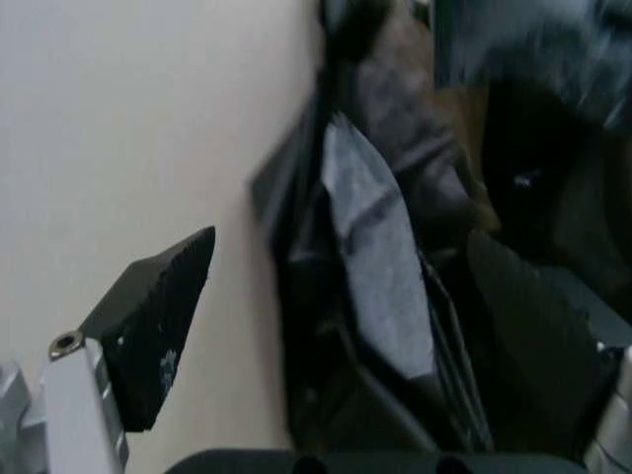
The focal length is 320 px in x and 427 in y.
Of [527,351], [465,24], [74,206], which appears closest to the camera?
[527,351]

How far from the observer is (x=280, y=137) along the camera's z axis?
1.033 feet

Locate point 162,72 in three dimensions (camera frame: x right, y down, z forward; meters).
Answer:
(-0.121, -0.102, 0.252)

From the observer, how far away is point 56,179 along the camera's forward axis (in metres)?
0.221

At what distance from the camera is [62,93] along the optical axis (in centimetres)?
21.9

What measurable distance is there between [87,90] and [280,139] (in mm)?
158

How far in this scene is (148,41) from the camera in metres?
0.244

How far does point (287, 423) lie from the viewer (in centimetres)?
35.0

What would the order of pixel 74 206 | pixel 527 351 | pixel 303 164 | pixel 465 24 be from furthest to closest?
pixel 303 164, pixel 74 206, pixel 465 24, pixel 527 351

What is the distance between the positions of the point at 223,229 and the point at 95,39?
14.2cm

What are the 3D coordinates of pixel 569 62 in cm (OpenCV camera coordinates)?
(11.3, -6.1, 14.0)

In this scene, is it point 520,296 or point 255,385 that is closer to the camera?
point 520,296

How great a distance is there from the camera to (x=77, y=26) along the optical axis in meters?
0.220

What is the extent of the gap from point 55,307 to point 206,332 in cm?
11.2

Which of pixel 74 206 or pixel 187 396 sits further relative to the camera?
pixel 187 396

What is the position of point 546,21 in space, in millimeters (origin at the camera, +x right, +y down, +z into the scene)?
(102, -74, 139)

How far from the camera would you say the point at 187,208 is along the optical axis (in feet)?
0.893

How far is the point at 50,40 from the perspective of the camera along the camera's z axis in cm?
21.3

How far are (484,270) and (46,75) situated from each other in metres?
0.277

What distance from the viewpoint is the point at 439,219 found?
35.9 centimetres

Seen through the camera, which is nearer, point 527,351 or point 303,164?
point 527,351

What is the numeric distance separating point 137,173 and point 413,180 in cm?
27.3
